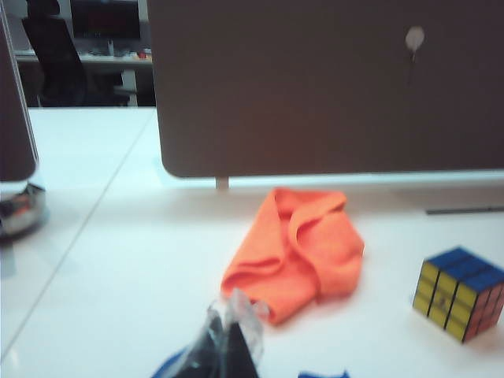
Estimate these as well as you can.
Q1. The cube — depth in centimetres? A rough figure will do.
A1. 33 cm

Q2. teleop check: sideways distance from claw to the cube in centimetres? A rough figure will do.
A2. 19 cm right

